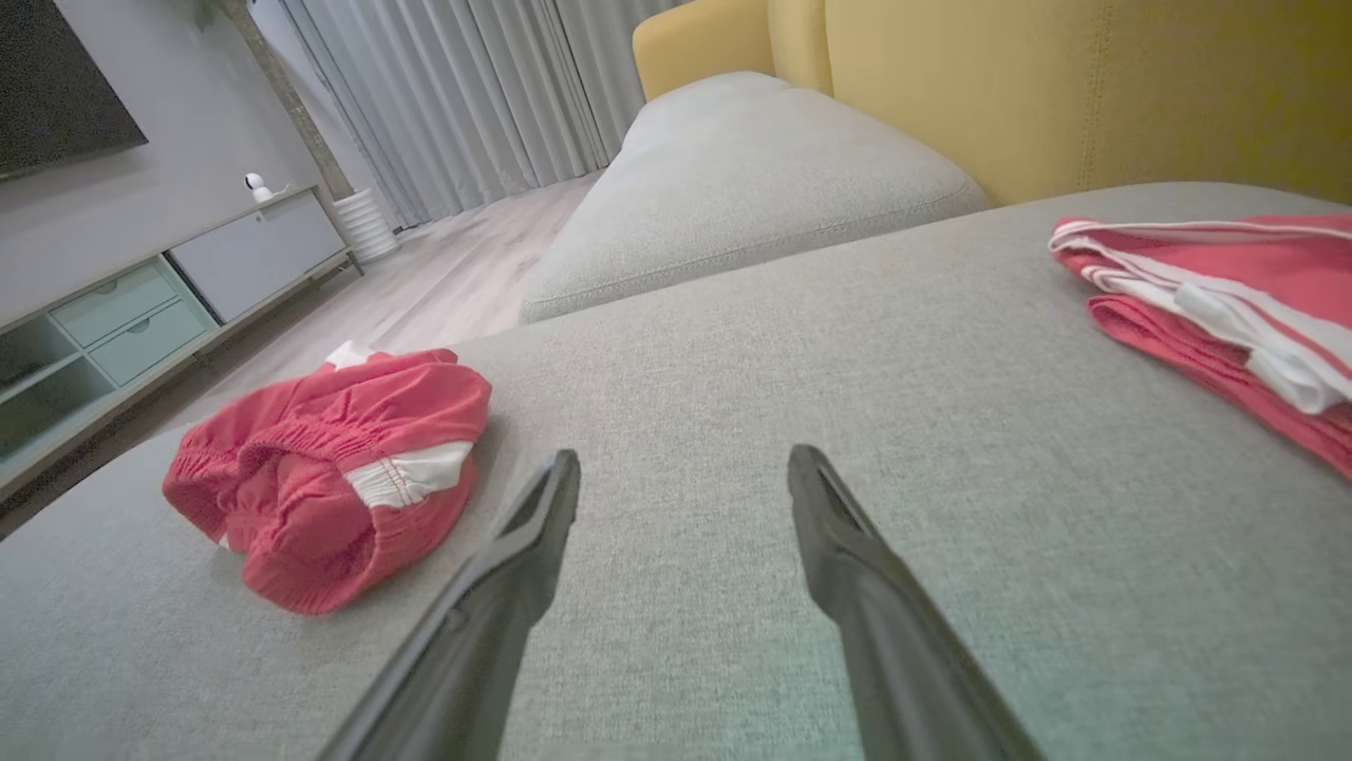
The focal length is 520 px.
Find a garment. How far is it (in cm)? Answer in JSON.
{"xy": [321, 479], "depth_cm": 20.7}
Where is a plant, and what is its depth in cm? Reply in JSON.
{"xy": [325, 162], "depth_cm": 290.9}
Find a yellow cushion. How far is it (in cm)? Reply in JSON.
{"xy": [805, 33], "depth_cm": 139.9}
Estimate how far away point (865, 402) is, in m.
0.223
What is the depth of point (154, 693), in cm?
20.9
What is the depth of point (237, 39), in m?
2.595
